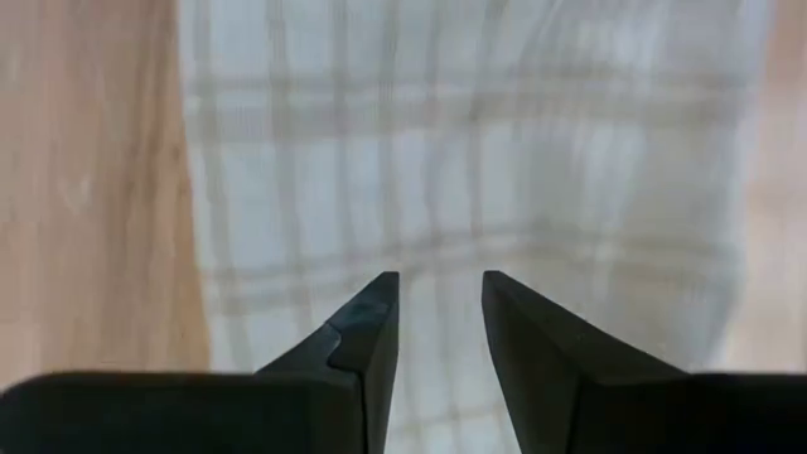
The depth of the cloth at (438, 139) is 19.0 cm.
To line the gripper up with the cloth in its own frame, it must move 2.6 cm up.
